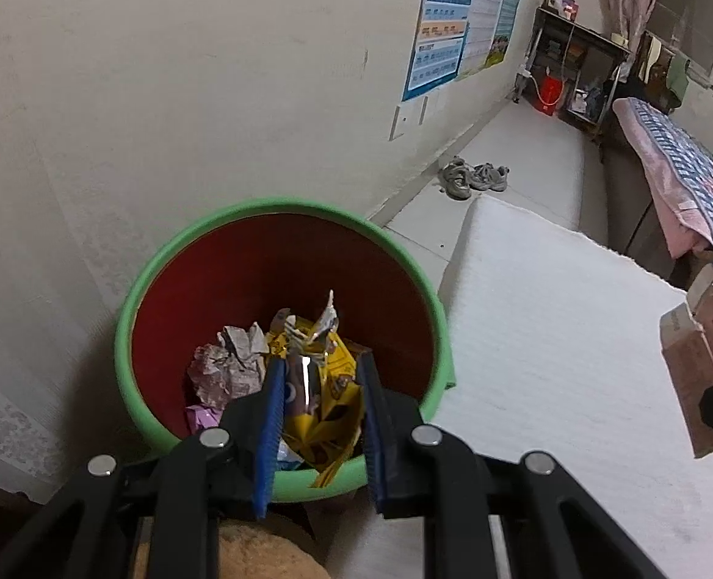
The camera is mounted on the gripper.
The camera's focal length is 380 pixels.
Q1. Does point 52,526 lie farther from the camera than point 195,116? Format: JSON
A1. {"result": false}

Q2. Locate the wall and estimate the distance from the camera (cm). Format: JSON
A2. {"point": [80, 71], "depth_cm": 19.7}

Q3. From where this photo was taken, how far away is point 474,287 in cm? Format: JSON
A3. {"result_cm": 33.6}

